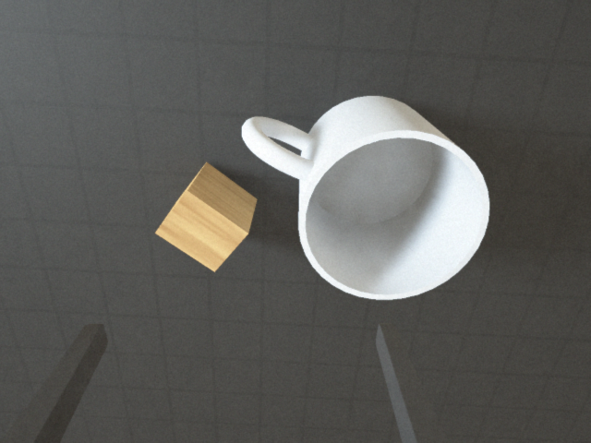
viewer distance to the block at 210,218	222 mm
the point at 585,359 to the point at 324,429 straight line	227 mm
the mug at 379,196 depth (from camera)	262 mm
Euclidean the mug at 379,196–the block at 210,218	109 mm
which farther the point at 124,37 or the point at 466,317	The point at 466,317
